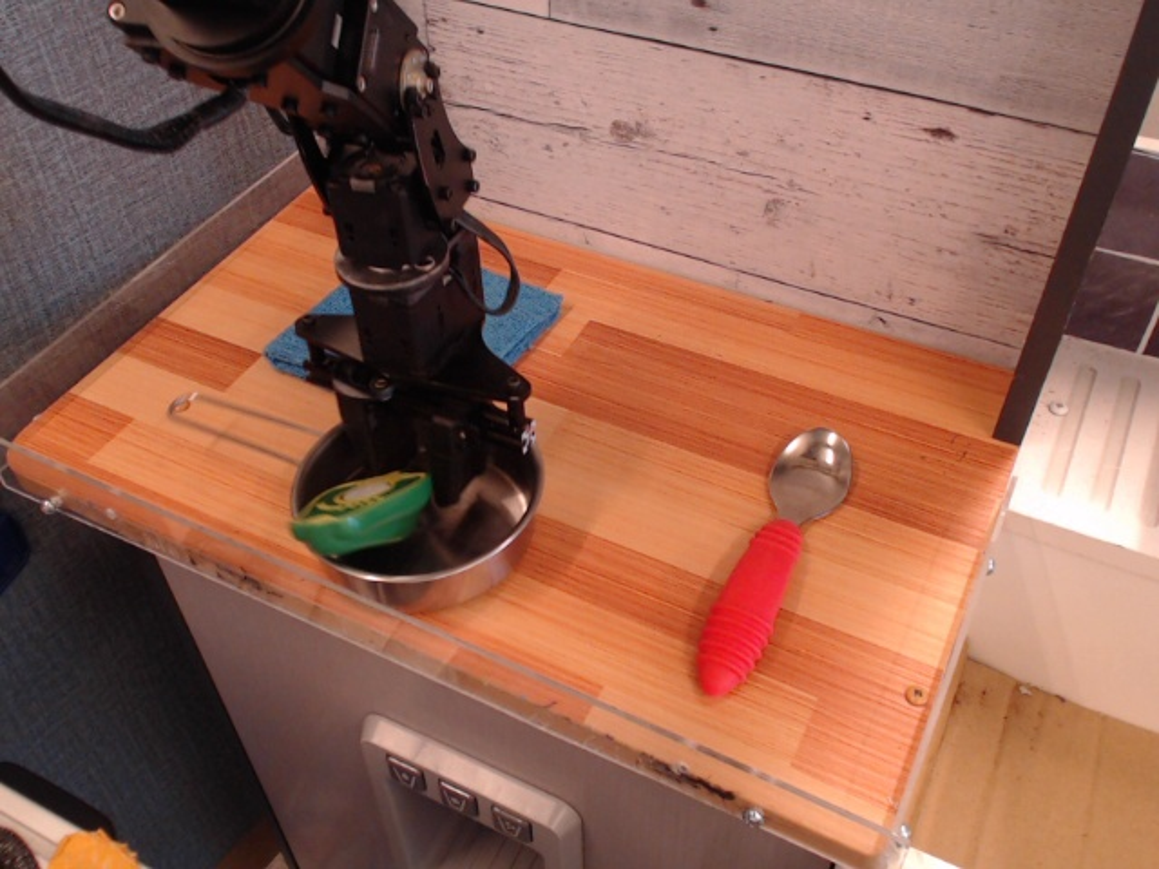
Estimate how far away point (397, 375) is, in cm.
40.4
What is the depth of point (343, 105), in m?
0.305
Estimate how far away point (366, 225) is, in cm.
36.5
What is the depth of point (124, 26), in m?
0.276
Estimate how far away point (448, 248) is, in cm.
39.1
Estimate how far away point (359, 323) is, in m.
0.399
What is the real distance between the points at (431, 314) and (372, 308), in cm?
2.1
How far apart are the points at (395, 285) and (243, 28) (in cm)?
12.4
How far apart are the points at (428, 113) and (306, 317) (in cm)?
12.2
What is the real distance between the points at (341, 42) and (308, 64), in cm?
2.2
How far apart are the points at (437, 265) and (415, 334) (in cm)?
2.8
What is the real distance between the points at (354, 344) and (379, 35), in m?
0.138
